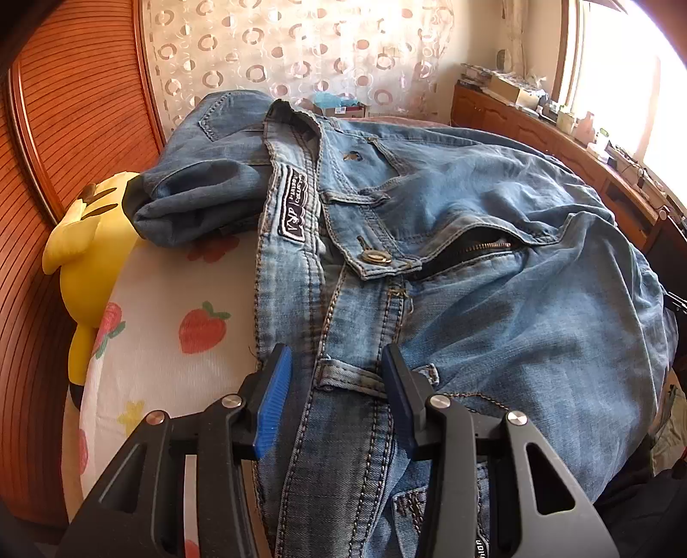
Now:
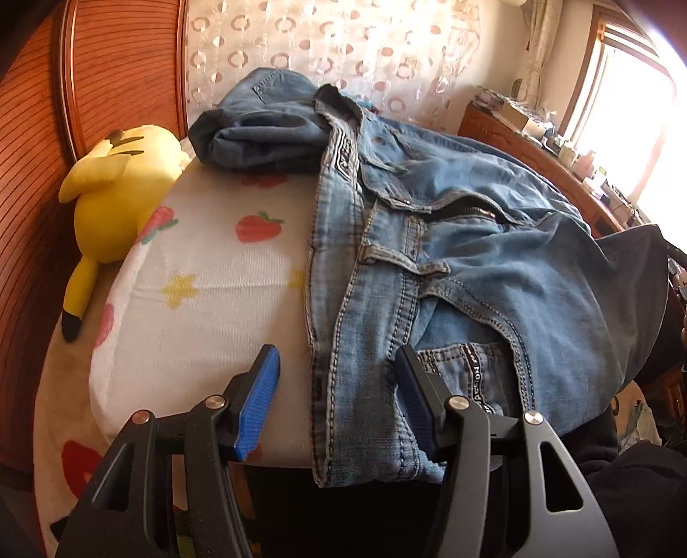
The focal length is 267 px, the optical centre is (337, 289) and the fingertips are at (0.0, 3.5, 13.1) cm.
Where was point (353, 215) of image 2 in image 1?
[309, 303]
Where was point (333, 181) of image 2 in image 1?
[276, 258]
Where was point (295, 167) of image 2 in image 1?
[243, 227]
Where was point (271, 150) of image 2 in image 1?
[204, 217]
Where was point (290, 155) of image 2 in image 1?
[228, 217]
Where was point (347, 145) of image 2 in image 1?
[298, 188]
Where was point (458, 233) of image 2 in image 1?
[458, 300]
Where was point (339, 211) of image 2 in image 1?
[289, 302]
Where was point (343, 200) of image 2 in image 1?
[293, 283]
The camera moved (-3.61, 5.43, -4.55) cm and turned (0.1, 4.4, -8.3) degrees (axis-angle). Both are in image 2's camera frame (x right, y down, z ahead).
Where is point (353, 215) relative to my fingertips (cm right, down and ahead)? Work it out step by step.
Match in image 1: (309, 303)
Lens distortion: small
With the camera's turn undone = (309, 303) rotated by (-0.1, -4.4, 8.3) degrees = (286, 298)
Disparity in y = 298 − 215 = 83 px
Pixels from centre = 298 − 289 = 9 px
Depth = (focal length × move down − pixels from centre × move ahead) ÷ disparity = (267 × 5.43 − 9 × (-4.55)) ÷ 83 = (1449.81 − (-40.95)) ÷ 83 = 1490.76 ÷ 83 = 18.0 cm
Right of the camera = (x − centre x) × depth ÷ focal length = (353 − 337) × 18.0 ÷ 267 = 1.1 cm
Down from the camera = (y − centre y) × depth ÷ focal length = (215 − 289) × 18.0 ÷ 267 = -5.0 cm
From the fingertips = (right, down, depth) − fingertips = (1.1, -5.0, 18.0) − (0.0, 3.5, 13.1) = (1.1, -8.5, 4.9) cm
If I closed now, would that point be between the fingertips? no
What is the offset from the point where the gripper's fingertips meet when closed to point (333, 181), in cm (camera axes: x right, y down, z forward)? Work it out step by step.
Match in image 1: (276, 258)
Lens distortion: small
With the camera's turn undone = (276, 258) rotated by (-0.1, -4.4, 8.3) degrees = (259, 248)
Disparity in x = 259 − 333 = -74 px
Pixels from centre = 259 − 337 = -78 px
Depth = (focal length × move right − pixels from centre × move ahead) ÷ disparity = (267 × (-3.61) − (-78) × (-4.55)) ÷ (-74) = (-963.87 − 354.9) ÷ (-74) = -1318.77 ÷ (-74) = 17.8 cm
Right of the camera ≈ -0.3 cm
Down from the camera ≈ -7.6 cm
From the fingertips = (right, down, depth) − fingertips = (-0.3, -7.6, 17.8) − (0.0, 3.5, 13.1) = (-0.3, -11.1, 4.7) cm
If I closed now, would that point be between the fingertips? no
